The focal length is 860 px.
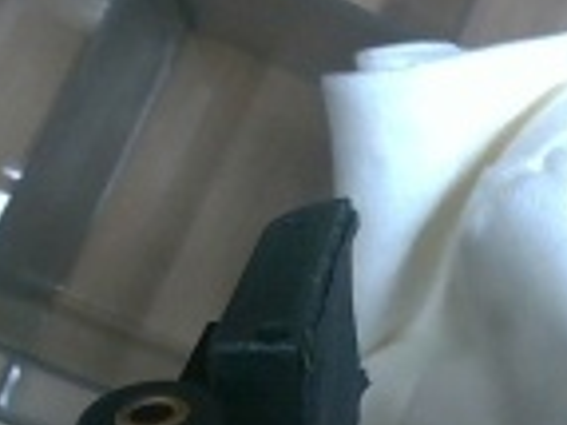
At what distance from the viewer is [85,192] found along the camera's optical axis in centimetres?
18.9

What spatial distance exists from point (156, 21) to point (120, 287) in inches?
2.31

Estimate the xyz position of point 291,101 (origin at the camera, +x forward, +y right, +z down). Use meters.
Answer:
(0.203, 0.003, -0.026)

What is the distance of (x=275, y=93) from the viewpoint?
0.204 metres

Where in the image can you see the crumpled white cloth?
[517,272]

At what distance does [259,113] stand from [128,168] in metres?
0.032

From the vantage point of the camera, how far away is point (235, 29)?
0.638 ft

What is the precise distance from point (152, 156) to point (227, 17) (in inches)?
1.44

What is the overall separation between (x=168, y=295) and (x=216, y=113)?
0.142 feet

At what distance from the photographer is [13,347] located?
0.400ft

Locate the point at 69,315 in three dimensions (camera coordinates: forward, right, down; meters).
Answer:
(0.186, -0.043, 0.022)

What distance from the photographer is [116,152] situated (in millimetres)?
198

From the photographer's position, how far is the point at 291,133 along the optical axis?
0.202 meters

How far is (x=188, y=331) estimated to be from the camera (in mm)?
196

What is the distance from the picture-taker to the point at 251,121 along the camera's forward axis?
0.667 feet
